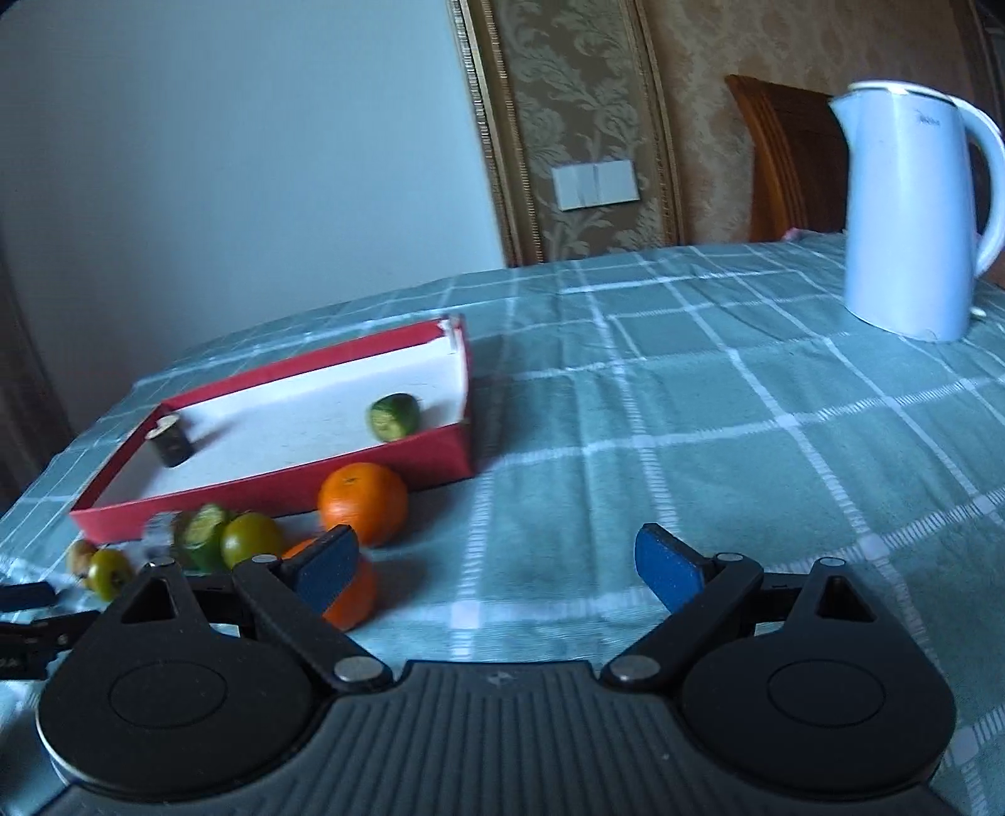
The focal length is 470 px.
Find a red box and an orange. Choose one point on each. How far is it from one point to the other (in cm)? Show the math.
Red box: pixel (259, 426), depth ≈ 36.4 cm
Orange: pixel (364, 497), depth ≈ 20.9 cm
Difference in the image plane ≈ 14.4 cm
Depth difference = 36.4 - 20.9 = 15.5 cm
Total distance = √(difference in the image plane² + depth difference²) = √(14.4² + 15.5²) = 21.2 cm
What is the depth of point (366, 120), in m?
0.773
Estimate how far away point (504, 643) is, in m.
0.161
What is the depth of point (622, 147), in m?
0.822
